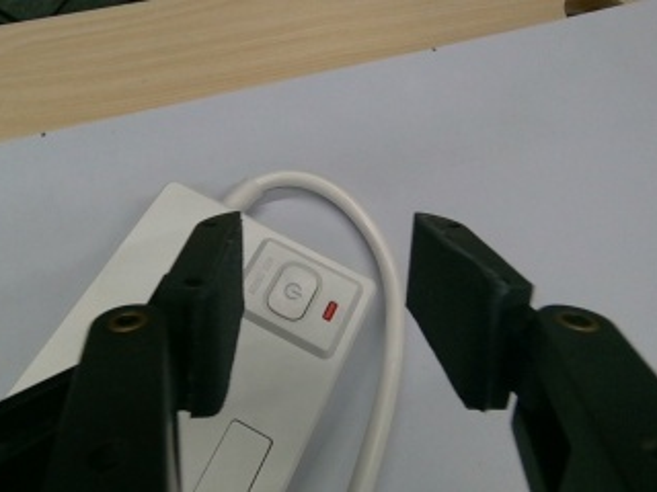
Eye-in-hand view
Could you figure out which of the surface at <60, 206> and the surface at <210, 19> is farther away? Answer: surface at <210, 19>
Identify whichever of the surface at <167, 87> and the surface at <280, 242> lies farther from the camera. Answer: surface at <167, 87>
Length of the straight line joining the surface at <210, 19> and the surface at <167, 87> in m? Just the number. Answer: 0.058
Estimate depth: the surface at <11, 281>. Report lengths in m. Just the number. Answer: 0.160
